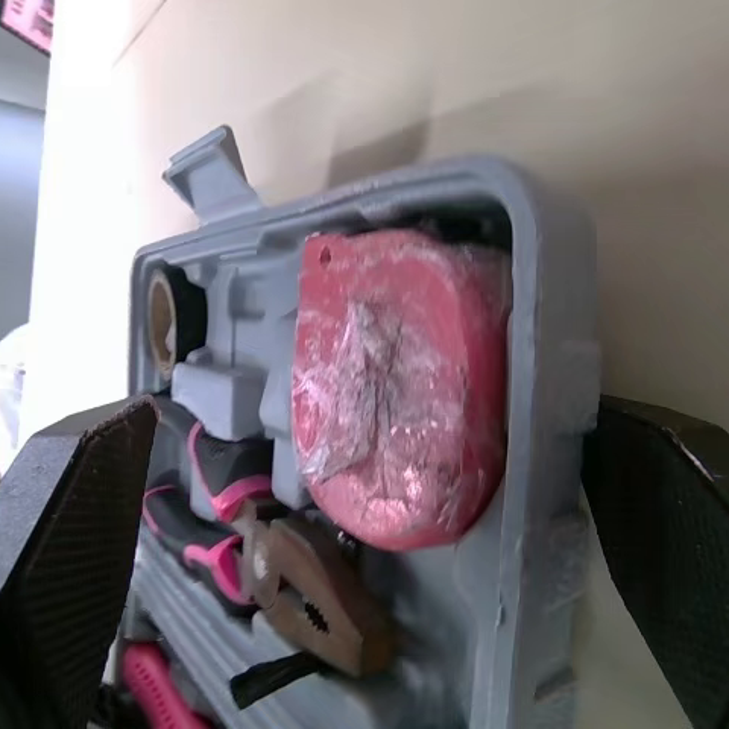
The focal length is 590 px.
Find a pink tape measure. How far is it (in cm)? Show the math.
Pixel: (398, 395)
Edges: (393, 550), (404, 230)
Size in the image = √((404 - 393)² + (550 - 230)²) = 320 px
Real size ≈ 4.9 cm
Distance = focal length × real size / size in the image = 590 × 4.9 / 320 = 9.0 cm
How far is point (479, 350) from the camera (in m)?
0.079
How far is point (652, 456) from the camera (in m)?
0.075
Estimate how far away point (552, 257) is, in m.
0.072
